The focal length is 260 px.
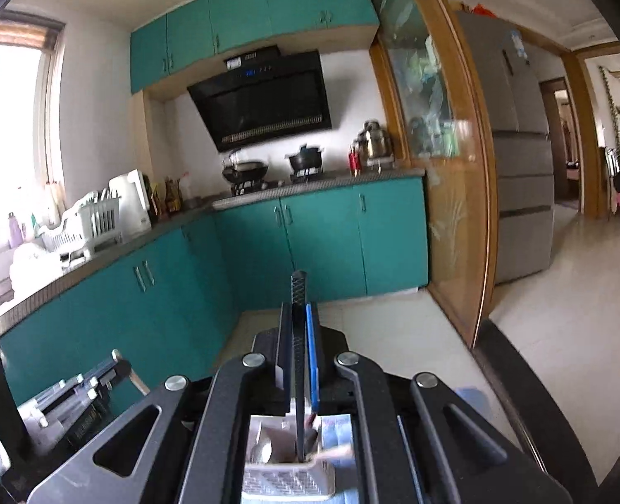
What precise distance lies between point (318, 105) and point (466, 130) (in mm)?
1087

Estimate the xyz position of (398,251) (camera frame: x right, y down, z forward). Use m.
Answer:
(0.534, -0.001, 1.481)

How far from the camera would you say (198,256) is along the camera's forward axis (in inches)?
48.19

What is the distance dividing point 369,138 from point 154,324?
64.33 inches

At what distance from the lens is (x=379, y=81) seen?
1575 millimetres

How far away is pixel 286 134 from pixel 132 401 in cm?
180.2

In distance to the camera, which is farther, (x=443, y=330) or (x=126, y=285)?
(x=443, y=330)

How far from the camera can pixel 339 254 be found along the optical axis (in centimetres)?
149.9

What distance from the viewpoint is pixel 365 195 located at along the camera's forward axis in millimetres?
1381

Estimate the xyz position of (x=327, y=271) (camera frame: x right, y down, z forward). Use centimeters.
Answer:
(10.4, 11.5, 153.8)

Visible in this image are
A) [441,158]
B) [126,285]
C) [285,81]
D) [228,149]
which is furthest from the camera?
[228,149]

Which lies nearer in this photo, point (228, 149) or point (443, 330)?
point (443, 330)

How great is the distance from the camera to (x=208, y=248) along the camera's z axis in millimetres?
1335

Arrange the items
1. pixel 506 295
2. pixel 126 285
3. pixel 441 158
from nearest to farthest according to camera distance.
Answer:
1. pixel 126 285
2. pixel 441 158
3. pixel 506 295

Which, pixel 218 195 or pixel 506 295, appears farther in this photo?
pixel 218 195

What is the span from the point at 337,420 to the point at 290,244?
3.924 ft

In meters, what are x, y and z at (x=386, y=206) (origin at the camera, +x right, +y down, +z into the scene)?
(0.436, -0.260, 1.395)

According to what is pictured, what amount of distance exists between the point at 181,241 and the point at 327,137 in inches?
50.06

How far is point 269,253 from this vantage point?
1513 millimetres

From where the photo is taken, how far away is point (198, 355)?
1054mm

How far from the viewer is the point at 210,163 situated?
1.81 meters

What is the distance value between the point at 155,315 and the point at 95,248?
342 mm

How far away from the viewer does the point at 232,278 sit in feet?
5.17
